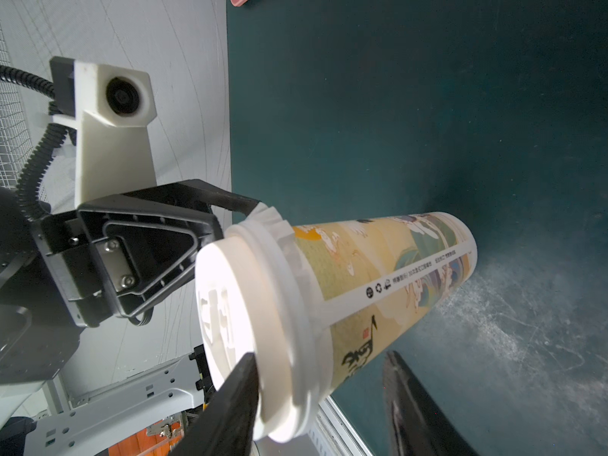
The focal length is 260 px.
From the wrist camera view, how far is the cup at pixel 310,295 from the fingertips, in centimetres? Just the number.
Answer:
2.7
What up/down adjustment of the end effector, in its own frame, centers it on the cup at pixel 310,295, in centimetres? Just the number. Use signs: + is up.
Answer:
2.5
